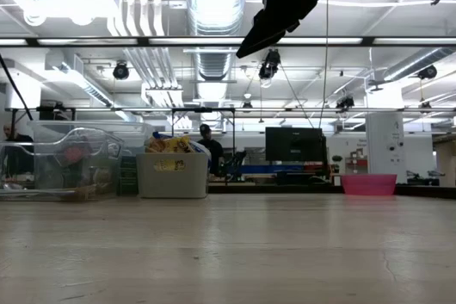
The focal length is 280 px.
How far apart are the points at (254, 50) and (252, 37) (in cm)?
8.9
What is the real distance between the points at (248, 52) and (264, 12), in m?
0.10
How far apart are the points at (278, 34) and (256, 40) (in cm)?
14.4
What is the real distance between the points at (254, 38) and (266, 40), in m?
0.10
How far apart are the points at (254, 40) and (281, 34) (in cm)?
12.6
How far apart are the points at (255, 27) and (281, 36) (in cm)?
12.4
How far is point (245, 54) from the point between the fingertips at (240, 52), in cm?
4.1
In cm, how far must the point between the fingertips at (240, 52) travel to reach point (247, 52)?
4.3
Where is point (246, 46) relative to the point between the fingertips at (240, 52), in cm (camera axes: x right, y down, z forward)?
0.3, 0.6, -4.3
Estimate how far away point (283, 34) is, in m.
0.50
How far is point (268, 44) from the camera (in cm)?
49.3
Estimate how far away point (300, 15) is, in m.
0.37
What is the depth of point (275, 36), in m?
0.53
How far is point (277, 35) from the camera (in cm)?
52.7
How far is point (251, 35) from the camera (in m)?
0.40
